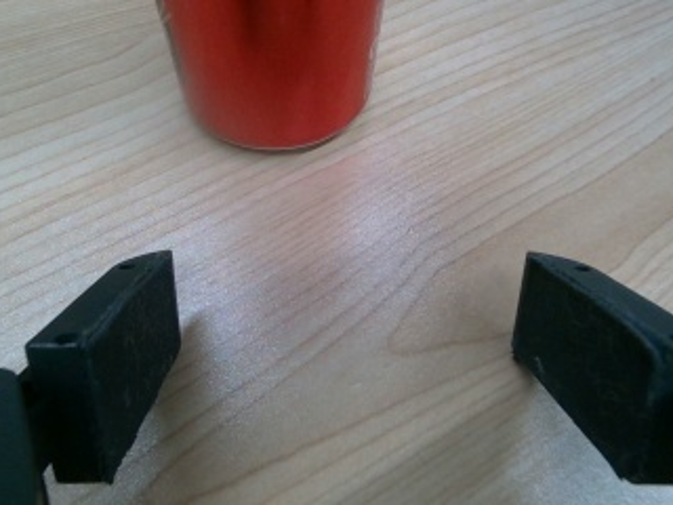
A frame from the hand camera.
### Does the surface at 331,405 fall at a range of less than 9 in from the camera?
Yes.

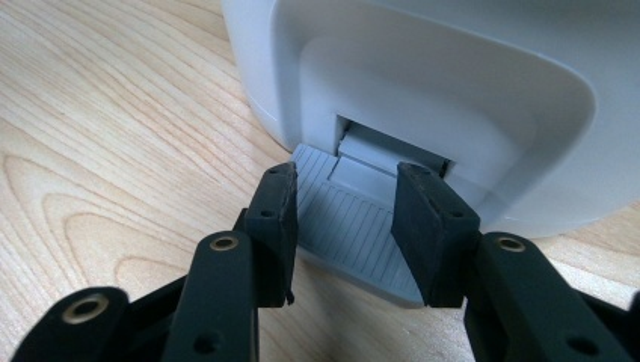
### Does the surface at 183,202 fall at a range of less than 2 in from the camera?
No.

